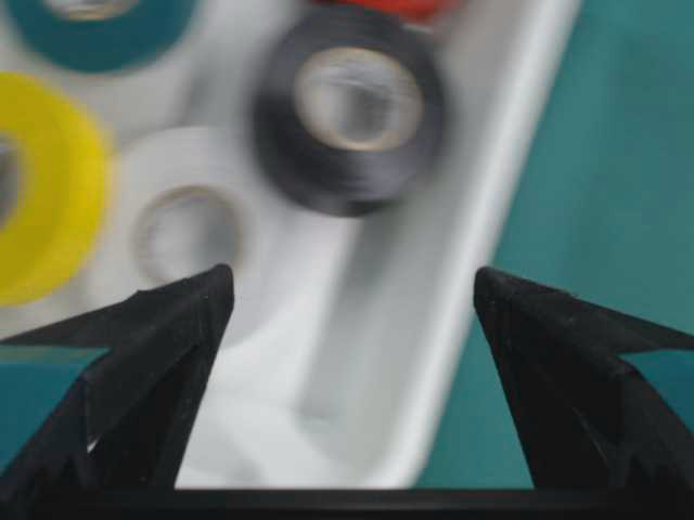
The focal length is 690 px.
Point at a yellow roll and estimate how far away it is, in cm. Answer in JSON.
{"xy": [49, 232], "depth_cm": 20.9}
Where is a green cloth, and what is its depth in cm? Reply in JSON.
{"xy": [601, 230], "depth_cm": 26.1}
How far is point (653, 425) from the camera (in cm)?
8.8
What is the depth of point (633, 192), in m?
0.26
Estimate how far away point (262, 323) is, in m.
0.25
